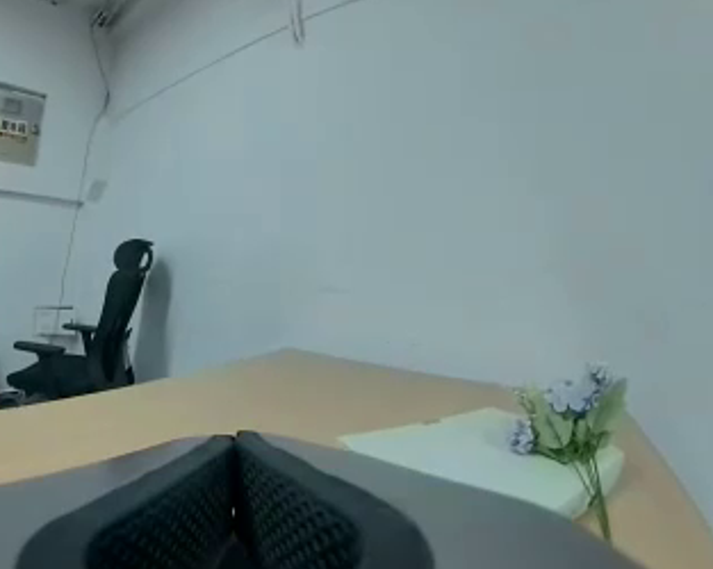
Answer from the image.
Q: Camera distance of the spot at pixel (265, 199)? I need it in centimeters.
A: 130 centimeters
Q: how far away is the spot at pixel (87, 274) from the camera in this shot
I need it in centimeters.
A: 183 centimeters
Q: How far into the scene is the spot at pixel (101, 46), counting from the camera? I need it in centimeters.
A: 171 centimeters
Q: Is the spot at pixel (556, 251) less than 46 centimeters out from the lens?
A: No
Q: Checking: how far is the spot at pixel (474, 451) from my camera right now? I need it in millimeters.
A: 433 millimeters
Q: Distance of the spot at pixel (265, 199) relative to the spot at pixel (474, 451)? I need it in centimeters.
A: 114 centimeters
